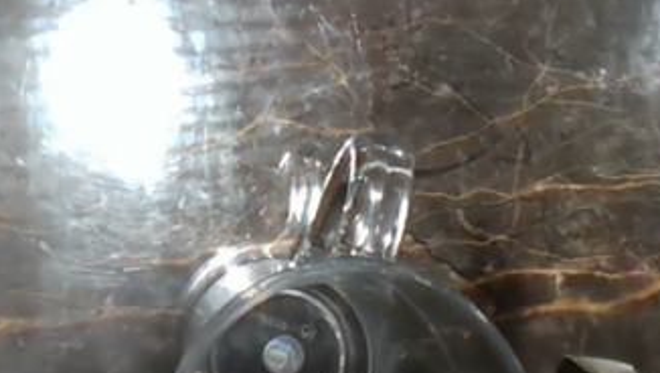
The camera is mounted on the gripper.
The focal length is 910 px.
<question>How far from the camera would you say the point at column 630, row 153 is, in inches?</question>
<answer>14.9 inches</answer>
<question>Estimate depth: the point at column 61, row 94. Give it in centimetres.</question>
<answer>33.4 centimetres</answer>
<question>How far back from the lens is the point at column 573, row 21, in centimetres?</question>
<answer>37.5 centimetres</answer>
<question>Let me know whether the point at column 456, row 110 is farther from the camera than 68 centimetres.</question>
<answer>no</answer>
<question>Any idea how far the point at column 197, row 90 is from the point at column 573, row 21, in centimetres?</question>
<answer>15.1 centimetres</answer>
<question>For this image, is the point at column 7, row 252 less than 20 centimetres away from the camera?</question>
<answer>no</answer>
